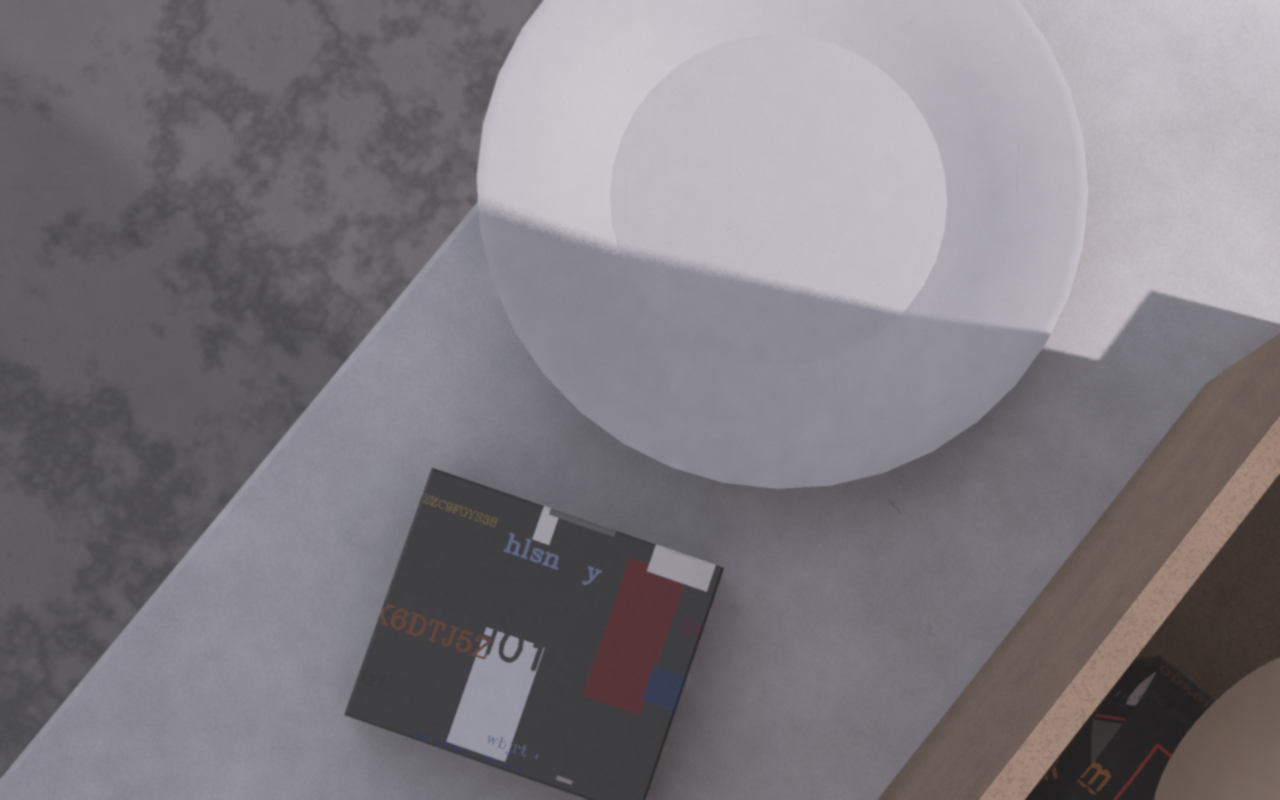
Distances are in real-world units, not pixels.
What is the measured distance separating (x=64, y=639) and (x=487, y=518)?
2.673 ft

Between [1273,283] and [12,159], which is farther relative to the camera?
[12,159]

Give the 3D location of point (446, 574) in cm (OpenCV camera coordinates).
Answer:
(-5.2, 4.7, 79.3)

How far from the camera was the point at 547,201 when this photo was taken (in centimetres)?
82.3

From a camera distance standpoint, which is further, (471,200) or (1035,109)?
(471,200)

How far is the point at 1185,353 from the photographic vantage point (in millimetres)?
833

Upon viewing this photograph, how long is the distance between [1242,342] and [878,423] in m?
0.11

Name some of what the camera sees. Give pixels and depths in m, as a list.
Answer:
- box [534,641]: 0.791 m

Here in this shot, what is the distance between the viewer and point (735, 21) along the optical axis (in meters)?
0.84

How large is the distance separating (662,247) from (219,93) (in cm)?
81.5

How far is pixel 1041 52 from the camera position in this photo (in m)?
0.82

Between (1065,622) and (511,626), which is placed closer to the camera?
(1065,622)

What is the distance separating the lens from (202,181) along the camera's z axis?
1.59 m

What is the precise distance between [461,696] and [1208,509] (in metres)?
0.25

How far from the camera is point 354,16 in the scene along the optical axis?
5.279ft

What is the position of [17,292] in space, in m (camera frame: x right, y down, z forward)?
(-0.334, -0.058, 1.586)

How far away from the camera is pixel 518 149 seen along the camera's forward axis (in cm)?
81.9

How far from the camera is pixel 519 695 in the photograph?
78.9cm
